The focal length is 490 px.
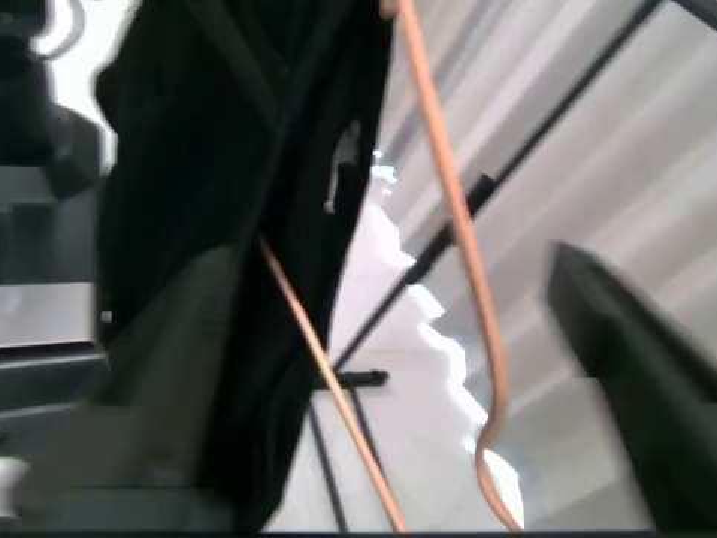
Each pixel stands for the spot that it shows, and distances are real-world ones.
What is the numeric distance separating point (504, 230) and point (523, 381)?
461 mm

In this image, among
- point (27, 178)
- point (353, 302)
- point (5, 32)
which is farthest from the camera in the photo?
point (353, 302)

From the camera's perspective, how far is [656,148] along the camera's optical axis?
1126 mm

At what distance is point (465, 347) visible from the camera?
160.8cm

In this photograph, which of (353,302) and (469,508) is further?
(353,302)

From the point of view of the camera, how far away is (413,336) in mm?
1588

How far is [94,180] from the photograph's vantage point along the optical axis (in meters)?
0.40

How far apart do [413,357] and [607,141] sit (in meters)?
0.82

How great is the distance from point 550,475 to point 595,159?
85.0 centimetres

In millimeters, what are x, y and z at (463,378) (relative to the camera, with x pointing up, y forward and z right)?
(-356, 1560, 339)

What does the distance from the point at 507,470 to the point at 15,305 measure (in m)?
1.38

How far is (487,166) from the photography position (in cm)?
158.2

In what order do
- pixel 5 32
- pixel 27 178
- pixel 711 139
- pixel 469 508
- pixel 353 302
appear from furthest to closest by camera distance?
pixel 353 302, pixel 469 508, pixel 711 139, pixel 27 178, pixel 5 32

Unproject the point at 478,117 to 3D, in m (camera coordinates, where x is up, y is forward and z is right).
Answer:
(0.520, 1.654, 0.411)

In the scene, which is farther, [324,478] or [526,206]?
[526,206]

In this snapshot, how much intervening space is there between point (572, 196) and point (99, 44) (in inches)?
70.41

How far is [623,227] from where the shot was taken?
3.889 ft

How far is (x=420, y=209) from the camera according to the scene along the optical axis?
1.84 meters

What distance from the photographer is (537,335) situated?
137.3cm

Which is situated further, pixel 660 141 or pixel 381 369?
pixel 381 369

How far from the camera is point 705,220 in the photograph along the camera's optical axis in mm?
1027

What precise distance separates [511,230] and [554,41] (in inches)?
22.26

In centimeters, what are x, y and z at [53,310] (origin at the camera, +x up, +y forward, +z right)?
(-2.8, 32.5, -21.0)
